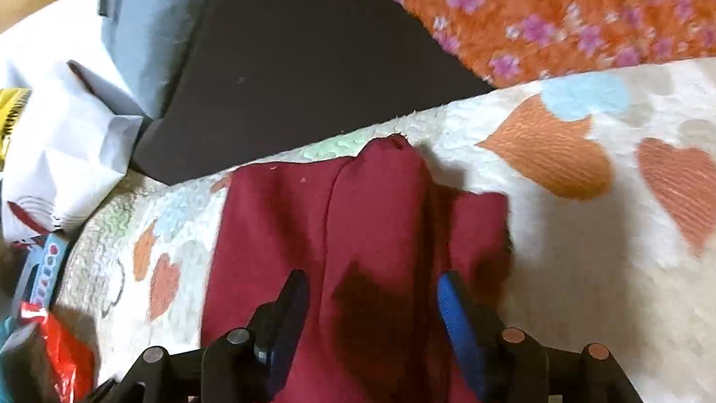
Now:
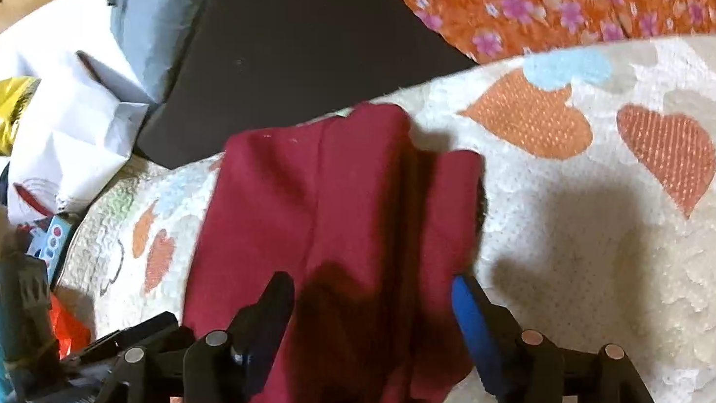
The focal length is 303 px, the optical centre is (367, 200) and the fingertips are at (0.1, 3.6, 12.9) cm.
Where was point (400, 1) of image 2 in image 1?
[416, 21]
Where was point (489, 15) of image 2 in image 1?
[508, 38]
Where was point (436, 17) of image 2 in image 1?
[453, 39]
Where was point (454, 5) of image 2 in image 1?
[473, 26]
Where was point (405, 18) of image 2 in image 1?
[421, 40]
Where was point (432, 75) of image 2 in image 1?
[447, 99]
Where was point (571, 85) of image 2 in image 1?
[591, 116]
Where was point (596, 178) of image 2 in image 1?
[615, 218]
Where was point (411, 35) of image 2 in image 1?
[426, 57]
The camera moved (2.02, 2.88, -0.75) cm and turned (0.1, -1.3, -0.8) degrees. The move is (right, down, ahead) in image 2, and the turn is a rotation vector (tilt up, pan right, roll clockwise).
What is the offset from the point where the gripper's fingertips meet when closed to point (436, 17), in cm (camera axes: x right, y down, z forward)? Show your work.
Match in image 1: (453, 39)
Lens distortion: large, but it mostly cancels out here
Corrected for the turn = (453, 39) rotated by (-0.1, 1.3, 0.8) degrees = (463, 40)
Parallax in x = 463 − 436 = 27 px
Pixels from centre = 463 − 367 = 96 px
Depth = (focal length × move right − pixels from centre × move ahead) ÷ parallax = (303 × 2.02 − 96 × (-0.75)) ÷ 27 = (612.06 − (-72)) ÷ 27 = 684.06 ÷ 27 = 25.3 cm
Right of the camera ≈ 6.7 cm
Down from the camera ≈ -17.9 cm
Offset = (right, down, depth) − fingertips = (6.7, -17.9, 25.3) − (0.1, 3.6, 12.9) = (6.6, -21.5, 12.4) cm
Between the fingers? no
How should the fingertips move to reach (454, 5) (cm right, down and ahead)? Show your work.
Match in image 1: (473, 26)
Lens distortion: large, but it mostly cancels out here
Corrected for the turn = (473, 26) rotated by (-0.1, 1.3, 0.8) degrees = (483, 27)
Parallax in x = 483 − 454 = 29 px
Pixels from centre = 483 − 367 = 116 px
Depth = (focal length × move right − pixels from centre × move ahead) ÷ parallax = (303 × 2.02 − 116 × (-0.75)) ÷ 29 = (612.06 − (-87)) ÷ 29 = 699.06 ÷ 29 = 24.1 cm
Right of the camera ≈ 8.4 cm
Down from the camera ≈ -18.8 cm
Offset = (right, down, depth) − fingertips = (8.4, -18.8, 24.1) − (0.1, 3.6, 12.9) = (8.3, -22.4, 11.2) cm
Between the fingers? no
